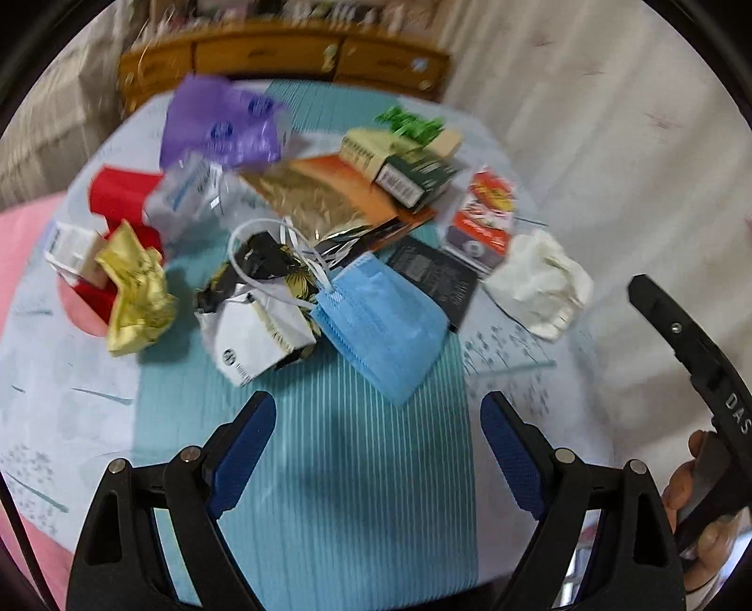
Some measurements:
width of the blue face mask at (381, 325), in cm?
Roughly 5.9 centimetres
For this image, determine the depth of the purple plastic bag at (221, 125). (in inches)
Roughly 8.3 inches
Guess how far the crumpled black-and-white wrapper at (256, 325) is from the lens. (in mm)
Roughly 127 millimetres
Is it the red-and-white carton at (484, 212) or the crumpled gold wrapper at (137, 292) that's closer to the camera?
The crumpled gold wrapper
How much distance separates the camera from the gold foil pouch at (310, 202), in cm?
Roughly 18.3 centimetres
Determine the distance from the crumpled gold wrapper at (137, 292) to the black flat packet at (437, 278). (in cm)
Roughly 20.3 centimetres
